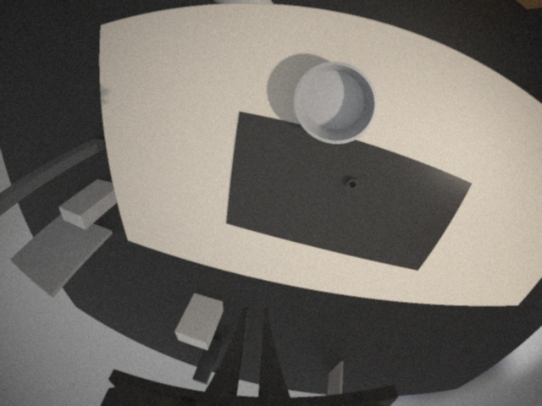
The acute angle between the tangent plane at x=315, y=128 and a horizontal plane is 79 deg.
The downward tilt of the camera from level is 57 deg.
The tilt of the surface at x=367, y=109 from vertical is 11 deg.
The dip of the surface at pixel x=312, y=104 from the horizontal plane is 0 deg.
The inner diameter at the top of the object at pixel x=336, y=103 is 111 millimeters.
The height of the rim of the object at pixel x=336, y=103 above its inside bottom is 45 millimeters.
